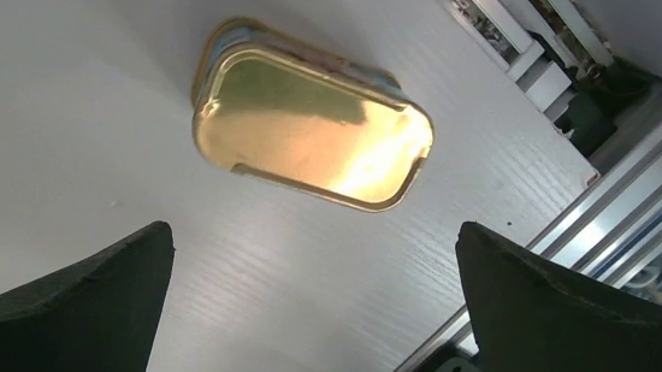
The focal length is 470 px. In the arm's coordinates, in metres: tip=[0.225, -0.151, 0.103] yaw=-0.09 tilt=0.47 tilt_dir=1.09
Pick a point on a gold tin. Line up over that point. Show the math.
Gold tin: pixel (307, 119)
Spot straight below the gripper: (293, 168)
Offset right in the picture ≈ 0.005 m
Offset up in the picture ≈ 0.021 m
Picture right, in the arm's axes = (cos(yaw), sin(yaw)) = (cos(-0.09), sin(-0.09)) = (0.996, -0.090)
Picture up, in the arm's axes = (-sin(yaw), cos(yaw)) = (0.090, 0.996)
Move = offset right × picture right + offset up × picture up = 0.005 × (0.996, -0.090) + 0.021 × (0.090, 0.996) = (0.007, 0.020) m
New position = tip + move = (0.225, -0.151) + (0.007, 0.020) = (0.232, -0.131) m
Length of the move = √(0.007² + 0.020²) = 0.021 m
Already lined up (within 0.02 m)? 0.021 ≥ 0.02, so no
